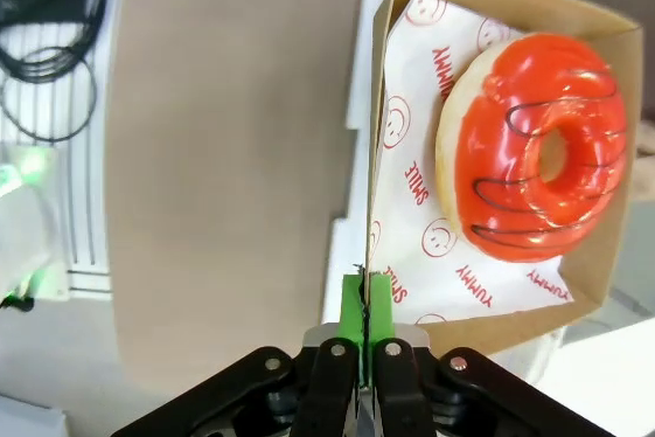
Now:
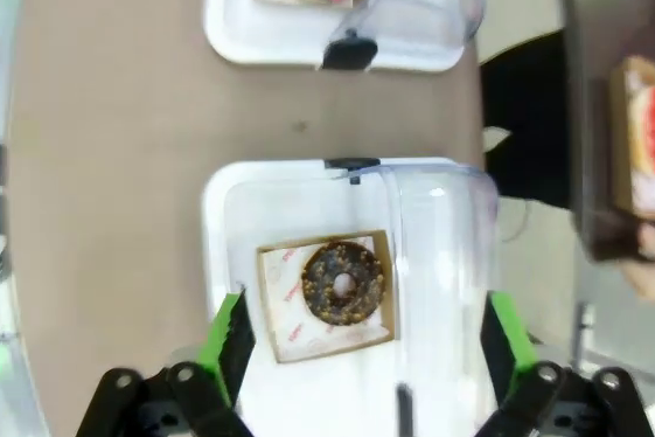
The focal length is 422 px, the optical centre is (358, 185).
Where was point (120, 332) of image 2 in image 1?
[233, 119]
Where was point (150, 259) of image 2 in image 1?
[285, 43]
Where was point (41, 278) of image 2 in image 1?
[148, 53]
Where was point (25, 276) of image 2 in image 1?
[127, 50]
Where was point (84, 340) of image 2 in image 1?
[186, 126]
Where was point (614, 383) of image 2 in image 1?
on the gripper
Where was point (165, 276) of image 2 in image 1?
[298, 62]
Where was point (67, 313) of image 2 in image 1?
[172, 94]
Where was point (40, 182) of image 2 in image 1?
out of view
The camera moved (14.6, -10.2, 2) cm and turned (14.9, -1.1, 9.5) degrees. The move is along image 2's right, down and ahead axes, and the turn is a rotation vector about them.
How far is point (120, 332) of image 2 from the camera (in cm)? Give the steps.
Same point in image 1: (233, 119)
Lens distortion: too large to triangulate
Estimated depth ~ 40.2 cm
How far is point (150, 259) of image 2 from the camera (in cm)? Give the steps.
Same point in image 1: (285, 43)
Lens distortion: too large to triangulate
Estimated depth ~ 41.6 cm
